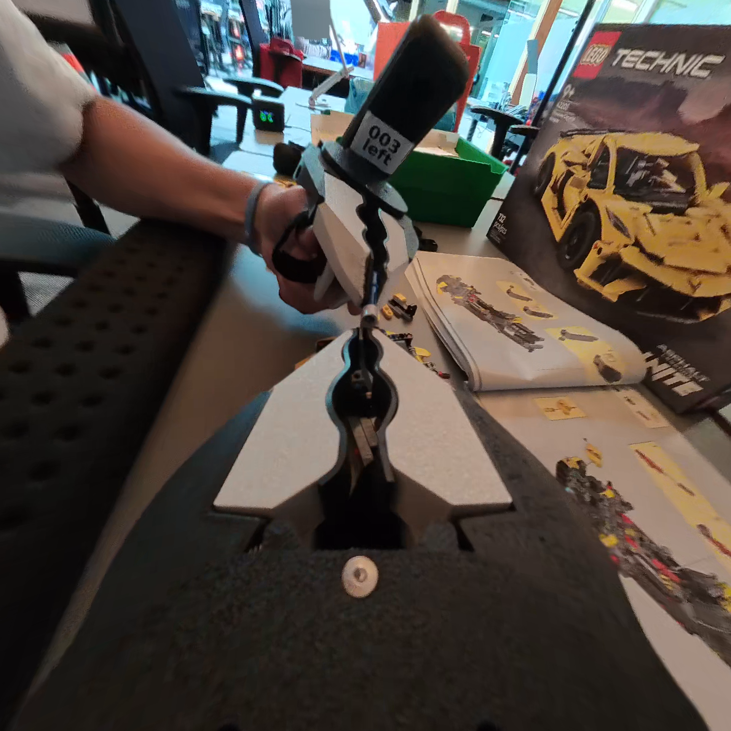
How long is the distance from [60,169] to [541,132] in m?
0.578

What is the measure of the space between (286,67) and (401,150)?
3.106 metres

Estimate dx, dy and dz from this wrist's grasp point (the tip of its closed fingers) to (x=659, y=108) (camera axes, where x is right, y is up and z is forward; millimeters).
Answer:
(295, 242, 154)

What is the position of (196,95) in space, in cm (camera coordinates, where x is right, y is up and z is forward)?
(-49.5, 78.9, 89.7)

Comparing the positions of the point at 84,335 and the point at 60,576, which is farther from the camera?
the point at 84,335

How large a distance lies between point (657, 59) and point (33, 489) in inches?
23.68

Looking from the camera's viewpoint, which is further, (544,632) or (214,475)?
(214,475)

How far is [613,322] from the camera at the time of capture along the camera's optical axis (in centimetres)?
35.3

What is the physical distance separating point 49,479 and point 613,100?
0.593 metres

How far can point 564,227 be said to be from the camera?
404mm

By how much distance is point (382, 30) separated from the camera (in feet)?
3.953

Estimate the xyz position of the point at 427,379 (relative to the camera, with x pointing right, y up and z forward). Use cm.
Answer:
(2.0, -0.5, 10.2)

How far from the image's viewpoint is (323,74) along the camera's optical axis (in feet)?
7.863

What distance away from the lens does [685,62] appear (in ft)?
0.945

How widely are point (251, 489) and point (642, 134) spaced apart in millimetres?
485

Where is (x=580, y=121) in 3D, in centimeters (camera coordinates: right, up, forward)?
(26.7, 30.3, 38.1)

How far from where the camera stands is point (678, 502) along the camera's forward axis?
0.227m

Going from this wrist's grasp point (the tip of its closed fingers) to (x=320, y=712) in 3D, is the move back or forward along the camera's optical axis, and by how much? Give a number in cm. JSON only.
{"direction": "back", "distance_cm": 11.5}

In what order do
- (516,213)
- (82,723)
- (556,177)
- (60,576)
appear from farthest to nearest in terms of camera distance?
(516,213)
(556,177)
(60,576)
(82,723)

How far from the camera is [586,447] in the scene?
247 millimetres

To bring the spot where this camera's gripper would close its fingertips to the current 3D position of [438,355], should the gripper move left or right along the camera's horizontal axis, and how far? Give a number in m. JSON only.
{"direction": "right", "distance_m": 0.072}

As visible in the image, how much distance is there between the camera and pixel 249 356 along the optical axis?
252 mm

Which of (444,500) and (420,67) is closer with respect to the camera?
(444,500)

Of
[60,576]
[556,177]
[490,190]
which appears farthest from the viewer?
[490,190]

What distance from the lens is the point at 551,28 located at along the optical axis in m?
3.872

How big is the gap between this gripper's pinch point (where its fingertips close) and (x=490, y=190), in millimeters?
497

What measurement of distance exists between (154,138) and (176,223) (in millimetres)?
73
